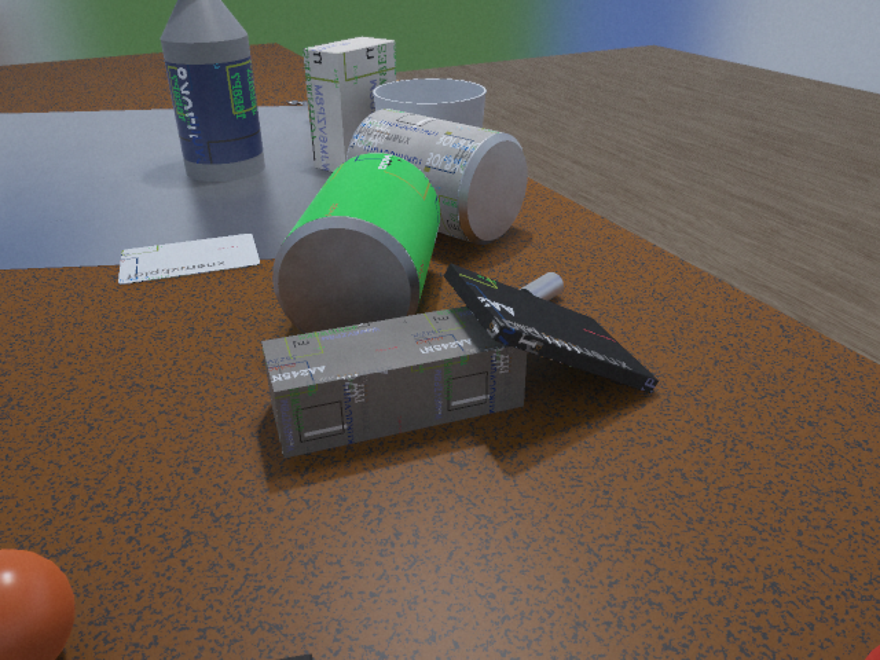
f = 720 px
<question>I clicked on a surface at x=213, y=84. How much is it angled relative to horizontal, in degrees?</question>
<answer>90</answer>
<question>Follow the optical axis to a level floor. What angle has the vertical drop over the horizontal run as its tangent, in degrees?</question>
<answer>30</answer>
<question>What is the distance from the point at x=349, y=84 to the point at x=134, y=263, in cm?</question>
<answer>23.4</answer>
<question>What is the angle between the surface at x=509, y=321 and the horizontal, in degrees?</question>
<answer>28</answer>
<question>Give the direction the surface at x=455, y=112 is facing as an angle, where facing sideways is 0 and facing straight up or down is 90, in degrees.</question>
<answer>4</answer>
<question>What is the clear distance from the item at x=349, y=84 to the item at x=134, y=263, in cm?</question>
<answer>13.7</answer>
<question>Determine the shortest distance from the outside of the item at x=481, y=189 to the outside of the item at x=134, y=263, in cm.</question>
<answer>7.6</answer>
